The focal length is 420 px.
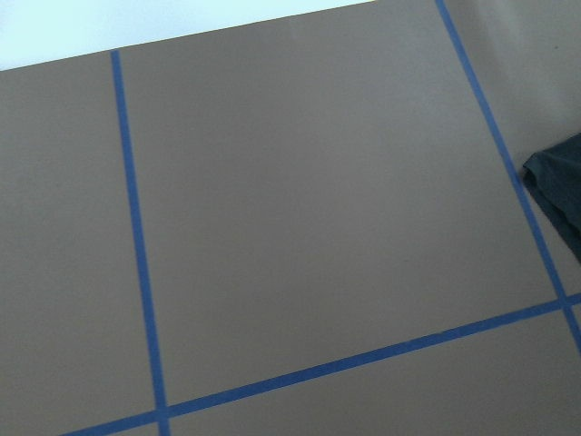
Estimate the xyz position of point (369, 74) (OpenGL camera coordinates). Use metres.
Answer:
(0.091, 0.172, -0.495)

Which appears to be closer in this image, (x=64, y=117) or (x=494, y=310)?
(x=494, y=310)

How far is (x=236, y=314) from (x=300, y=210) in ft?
0.41

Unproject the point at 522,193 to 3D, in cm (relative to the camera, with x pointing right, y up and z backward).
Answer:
(25.2, 2.9, -45.8)

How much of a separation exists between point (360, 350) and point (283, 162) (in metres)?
0.21

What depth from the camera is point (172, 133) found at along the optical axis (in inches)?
18.28

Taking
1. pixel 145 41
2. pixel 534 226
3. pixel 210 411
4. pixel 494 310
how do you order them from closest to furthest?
pixel 210 411 < pixel 494 310 < pixel 534 226 < pixel 145 41

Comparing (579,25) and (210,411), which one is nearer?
(210,411)

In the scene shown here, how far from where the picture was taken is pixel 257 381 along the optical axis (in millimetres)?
395

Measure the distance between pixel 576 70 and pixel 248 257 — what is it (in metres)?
0.45

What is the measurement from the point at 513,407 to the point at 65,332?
0.43 meters

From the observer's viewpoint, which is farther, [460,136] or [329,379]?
[460,136]

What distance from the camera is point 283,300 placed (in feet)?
1.37

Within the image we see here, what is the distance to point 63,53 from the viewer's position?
496 mm

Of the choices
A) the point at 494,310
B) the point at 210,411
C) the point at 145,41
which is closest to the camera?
the point at 210,411

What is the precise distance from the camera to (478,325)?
416 millimetres

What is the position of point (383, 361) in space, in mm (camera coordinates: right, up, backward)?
(88, -134, -404)

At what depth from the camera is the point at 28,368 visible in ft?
1.28

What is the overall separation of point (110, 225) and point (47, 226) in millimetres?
63

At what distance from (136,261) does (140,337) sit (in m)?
0.07

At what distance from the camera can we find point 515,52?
1.676 ft

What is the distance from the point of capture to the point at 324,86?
488mm

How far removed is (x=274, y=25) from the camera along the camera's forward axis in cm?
51.0
